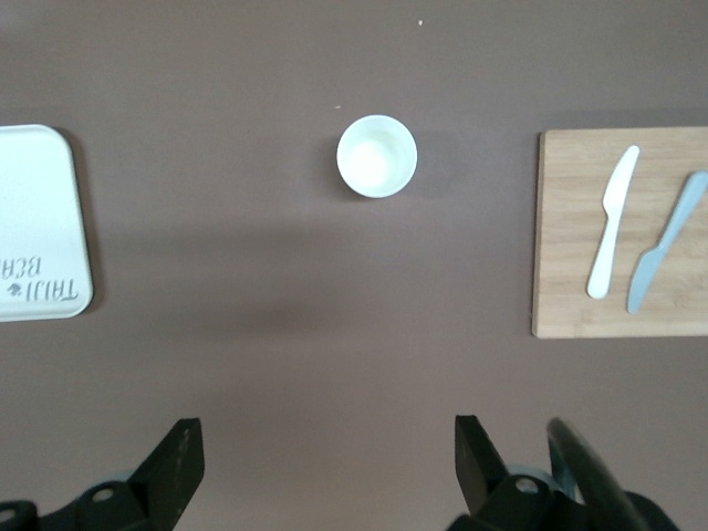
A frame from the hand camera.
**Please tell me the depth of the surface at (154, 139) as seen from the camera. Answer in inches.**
Along the camera's viewing axis, the surface at (154, 139) is 19.0 inches out.

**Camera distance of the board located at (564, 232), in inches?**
The board located at (564, 232) sits 19.1 inches from the camera.

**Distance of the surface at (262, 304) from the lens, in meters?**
The depth of the surface at (262, 304) is 0.511 meters.

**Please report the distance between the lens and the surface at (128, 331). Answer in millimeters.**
Along the camera's viewing axis, the surface at (128, 331) is 517 millimeters out.

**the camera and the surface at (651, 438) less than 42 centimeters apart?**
No

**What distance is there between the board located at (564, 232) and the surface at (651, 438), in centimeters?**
Measured point to point, the board located at (564, 232) and the surface at (651, 438) are 29.4 centimeters apart.

